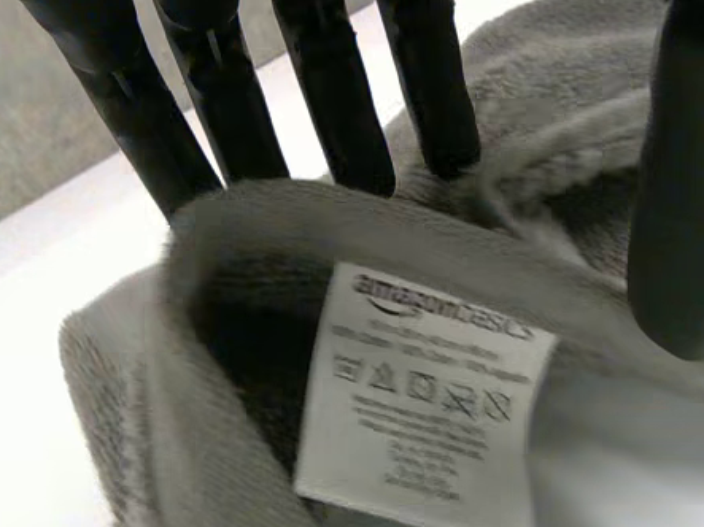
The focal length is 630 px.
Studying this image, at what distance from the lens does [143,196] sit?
0.48 metres

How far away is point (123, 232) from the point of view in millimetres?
443

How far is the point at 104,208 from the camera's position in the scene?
498mm

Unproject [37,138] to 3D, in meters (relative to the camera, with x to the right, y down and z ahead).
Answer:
(-0.281, -0.112, 0.583)

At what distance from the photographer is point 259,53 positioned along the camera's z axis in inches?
24.73

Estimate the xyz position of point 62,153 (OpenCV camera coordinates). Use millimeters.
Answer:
(-264, -101, 595)

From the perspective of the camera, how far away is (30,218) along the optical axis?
0.56 metres

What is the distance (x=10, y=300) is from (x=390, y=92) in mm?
297

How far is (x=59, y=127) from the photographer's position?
0.59 meters

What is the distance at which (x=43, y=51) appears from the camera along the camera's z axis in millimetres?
560

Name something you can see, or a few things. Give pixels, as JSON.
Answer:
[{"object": "white care label", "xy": [423, 402]}]

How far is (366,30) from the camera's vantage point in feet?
1.93
